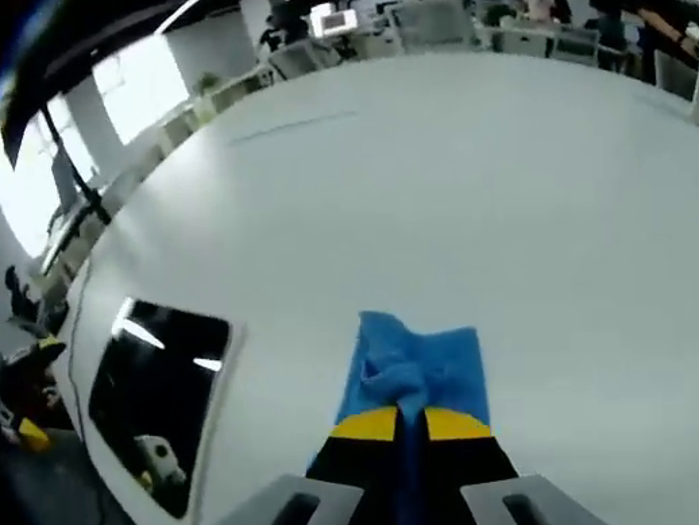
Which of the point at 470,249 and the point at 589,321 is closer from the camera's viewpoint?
the point at 589,321

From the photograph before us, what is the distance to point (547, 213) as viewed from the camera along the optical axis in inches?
6.99

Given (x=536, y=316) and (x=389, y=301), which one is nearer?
(x=536, y=316)

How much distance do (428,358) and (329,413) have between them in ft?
0.210

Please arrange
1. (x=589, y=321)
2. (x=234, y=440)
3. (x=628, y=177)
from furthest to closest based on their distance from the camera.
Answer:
1. (x=628, y=177)
2. (x=234, y=440)
3. (x=589, y=321)

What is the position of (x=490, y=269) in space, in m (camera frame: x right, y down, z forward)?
(0.089, 0.004, 0.164)

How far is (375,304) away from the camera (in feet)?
0.572

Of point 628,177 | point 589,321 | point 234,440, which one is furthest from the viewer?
point 628,177

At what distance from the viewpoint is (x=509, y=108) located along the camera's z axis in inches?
12.30

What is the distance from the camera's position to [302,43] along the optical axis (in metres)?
1.739

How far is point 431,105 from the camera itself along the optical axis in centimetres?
36.2

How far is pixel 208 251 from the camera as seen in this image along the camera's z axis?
0.908ft

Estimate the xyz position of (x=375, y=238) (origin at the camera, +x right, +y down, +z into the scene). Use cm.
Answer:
(1.9, -1.8, 21.1)

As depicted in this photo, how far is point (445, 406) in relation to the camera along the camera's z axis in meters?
0.102

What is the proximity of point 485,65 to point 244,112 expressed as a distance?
2.184 feet

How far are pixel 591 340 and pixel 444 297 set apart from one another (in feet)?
0.311

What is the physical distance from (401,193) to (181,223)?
0.310m

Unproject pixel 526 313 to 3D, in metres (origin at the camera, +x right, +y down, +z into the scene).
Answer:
(0.100, 0.029, 0.138)

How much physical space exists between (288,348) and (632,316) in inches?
8.78

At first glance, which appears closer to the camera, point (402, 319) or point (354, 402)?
point (354, 402)

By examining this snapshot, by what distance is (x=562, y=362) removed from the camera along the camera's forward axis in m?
0.113

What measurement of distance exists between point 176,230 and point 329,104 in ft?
1.160

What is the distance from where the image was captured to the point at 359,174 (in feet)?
0.908
